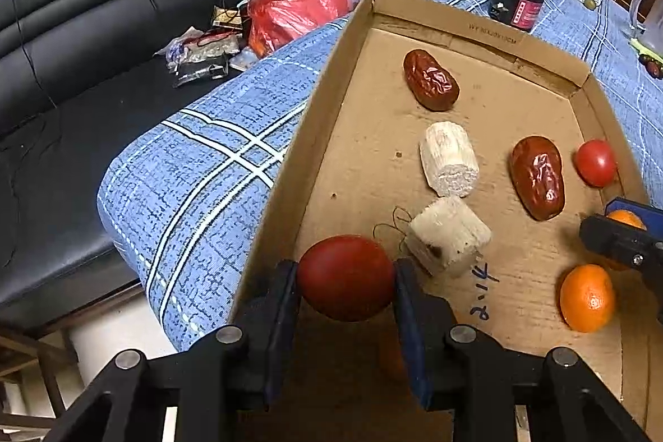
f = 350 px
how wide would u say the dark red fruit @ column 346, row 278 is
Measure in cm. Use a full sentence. A gripper closing on the dark red fruit @ column 346, row 278 needs an opening of about 3.1 cm.
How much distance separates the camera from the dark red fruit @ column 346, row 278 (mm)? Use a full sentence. From the lens, the dark red fruit @ column 346, row 278 is about 102 mm away.
